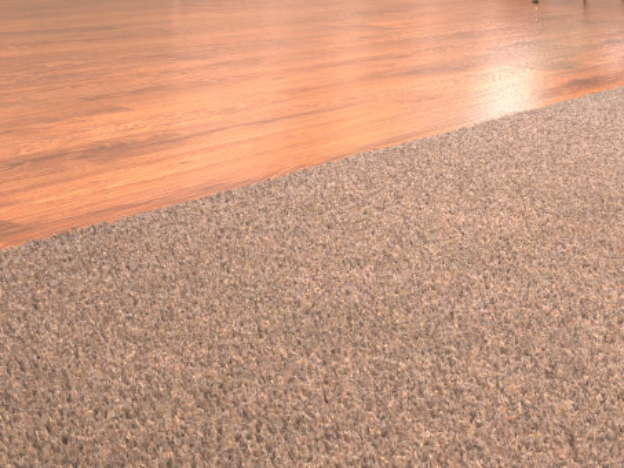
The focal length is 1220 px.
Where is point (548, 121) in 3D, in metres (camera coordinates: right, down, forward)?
(0.35, -0.17, 1.78)

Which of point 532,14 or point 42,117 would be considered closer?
point 42,117

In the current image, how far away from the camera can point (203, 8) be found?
3369 mm

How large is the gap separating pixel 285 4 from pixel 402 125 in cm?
192

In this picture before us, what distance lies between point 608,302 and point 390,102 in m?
1.09

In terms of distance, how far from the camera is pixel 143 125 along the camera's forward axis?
171 cm

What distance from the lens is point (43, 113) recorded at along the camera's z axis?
176cm

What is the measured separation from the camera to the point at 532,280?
1004 millimetres

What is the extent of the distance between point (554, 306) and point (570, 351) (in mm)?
102

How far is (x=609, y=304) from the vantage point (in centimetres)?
95

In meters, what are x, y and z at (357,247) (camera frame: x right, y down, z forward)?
(0.04, 0.01, 1.09)

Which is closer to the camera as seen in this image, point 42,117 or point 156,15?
point 42,117

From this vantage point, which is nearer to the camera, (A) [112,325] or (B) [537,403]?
(B) [537,403]

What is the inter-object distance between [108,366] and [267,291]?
7.3 inches

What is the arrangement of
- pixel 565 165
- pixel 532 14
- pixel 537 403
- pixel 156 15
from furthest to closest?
1. pixel 532 14
2. pixel 156 15
3. pixel 565 165
4. pixel 537 403

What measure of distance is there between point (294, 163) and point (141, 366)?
749 mm

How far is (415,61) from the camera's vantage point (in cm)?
254

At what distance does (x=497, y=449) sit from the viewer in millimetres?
676

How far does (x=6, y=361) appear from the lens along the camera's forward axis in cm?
80

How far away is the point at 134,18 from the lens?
303cm

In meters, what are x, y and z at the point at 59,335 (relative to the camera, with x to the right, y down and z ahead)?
(-0.17, 0.07, 0.85)

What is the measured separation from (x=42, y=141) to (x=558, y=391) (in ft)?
3.18

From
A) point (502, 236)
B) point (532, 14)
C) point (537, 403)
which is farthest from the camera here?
point (532, 14)
